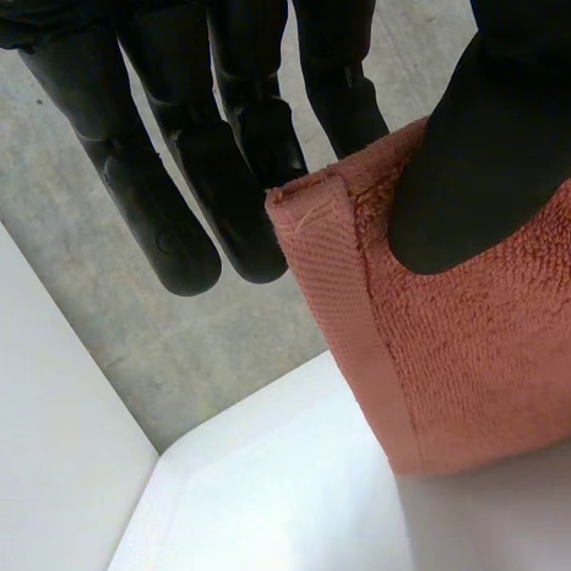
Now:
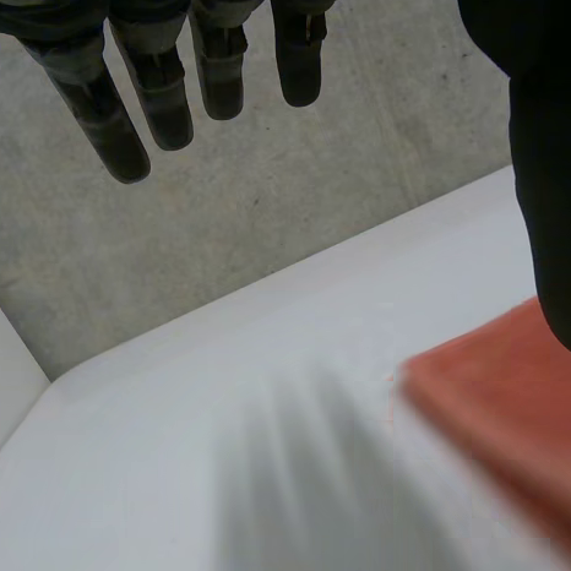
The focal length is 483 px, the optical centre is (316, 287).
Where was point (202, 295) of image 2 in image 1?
[297, 356]
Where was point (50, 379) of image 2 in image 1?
[159, 451]
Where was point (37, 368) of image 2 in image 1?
[147, 440]
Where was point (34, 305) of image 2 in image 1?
[141, 380]
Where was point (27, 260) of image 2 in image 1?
[132, 337]
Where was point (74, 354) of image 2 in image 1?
[179, 425]
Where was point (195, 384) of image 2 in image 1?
[314, 449]
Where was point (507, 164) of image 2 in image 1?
out of view
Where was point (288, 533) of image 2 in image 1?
out of view
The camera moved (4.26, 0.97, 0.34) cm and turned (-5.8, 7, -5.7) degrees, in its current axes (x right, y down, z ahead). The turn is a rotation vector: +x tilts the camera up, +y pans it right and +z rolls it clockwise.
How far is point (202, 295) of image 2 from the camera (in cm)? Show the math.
Same point in image 1: (297, 356)
Lens distortion: small
Without the rotation = (297, 356) rotated by (5.8, -7, 5.7) degrees = (233, 302)
Shift in x = 233 − 202 = 31 px
Pixels from centre = 233 − 316 = -83 px
Depth = (focal length × move right − pixels from centre × move ahead) / shift = (483 × 4.26 − (-83) × 0.34) / 31 = (2057.58 − (-28.22)) / 31 = 2085.8 / 31 = 67.3 cm
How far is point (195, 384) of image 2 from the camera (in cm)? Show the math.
Same point in image 1: (314, 449)
Lens distortion: small
Without the rotation = (314, 449) rotated by (5.8, -7, 5.7) degrees = (242, 394)
Shift in x = 242 − 195 = 47 px
Pixels from centre = 242 − 316 = -74 px
Depth = (focal length × move right − pixels from centre × move ahead) / shift = (483 × 4.26 − (-74) × 0.34) / 47 = (2057.58 − (-25.16)) / 47 = 2082.74 / 47 = 44.3 cm
